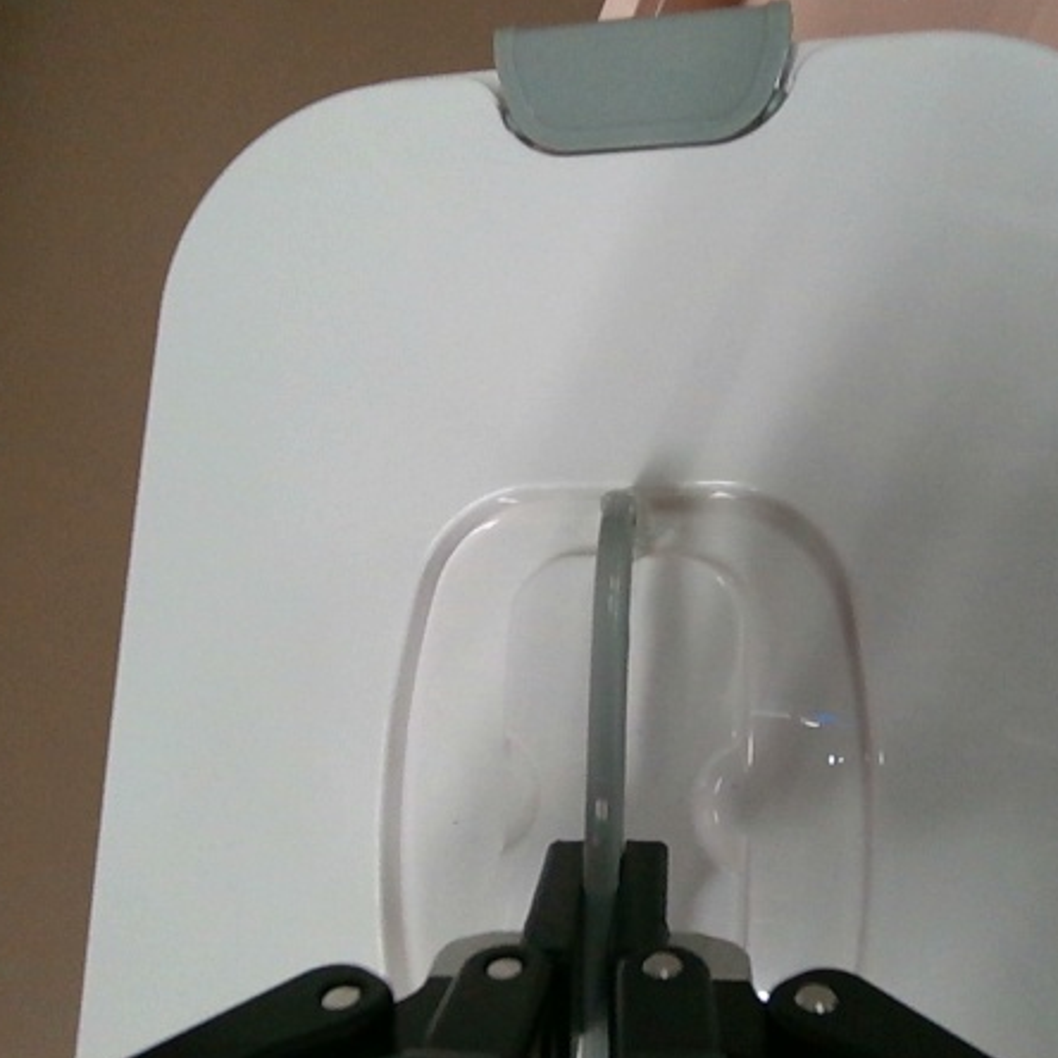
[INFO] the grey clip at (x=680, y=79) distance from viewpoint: 18.8 cm
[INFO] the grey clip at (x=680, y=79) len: 5.9 cm
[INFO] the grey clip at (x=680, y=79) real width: 2.5 cm
